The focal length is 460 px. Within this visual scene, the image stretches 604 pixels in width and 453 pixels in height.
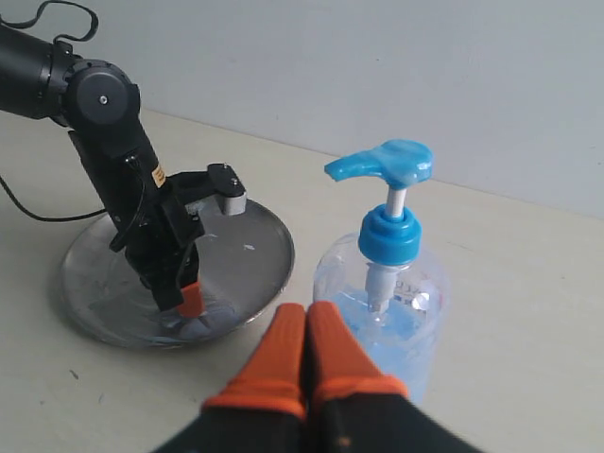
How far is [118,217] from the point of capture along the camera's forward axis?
15.92 inches

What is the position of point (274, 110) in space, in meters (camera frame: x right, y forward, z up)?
(-0.045, 0.755, 0.190)

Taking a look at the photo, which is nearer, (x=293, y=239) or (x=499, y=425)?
(x=499, y=425)

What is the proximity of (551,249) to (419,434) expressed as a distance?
23.89 inches

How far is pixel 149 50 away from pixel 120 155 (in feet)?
1.62

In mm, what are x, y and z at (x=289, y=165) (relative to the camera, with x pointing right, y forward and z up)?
(-19, 734, 96)

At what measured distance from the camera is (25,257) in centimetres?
55.2

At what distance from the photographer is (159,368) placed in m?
0.44

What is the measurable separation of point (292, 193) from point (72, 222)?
0.29 metres

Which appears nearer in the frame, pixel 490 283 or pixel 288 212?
pixel 490 283

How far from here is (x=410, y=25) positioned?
1.937ft

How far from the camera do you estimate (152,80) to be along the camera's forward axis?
0.82 m

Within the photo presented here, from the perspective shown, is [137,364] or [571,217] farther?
[571,217]

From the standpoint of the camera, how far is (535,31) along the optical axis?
53.8 centimetres

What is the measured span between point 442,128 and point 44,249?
0.54 metres

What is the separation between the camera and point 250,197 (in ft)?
2.18

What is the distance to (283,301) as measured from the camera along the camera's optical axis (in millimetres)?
515

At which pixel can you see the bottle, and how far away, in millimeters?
[387, 274], 273 millimeters
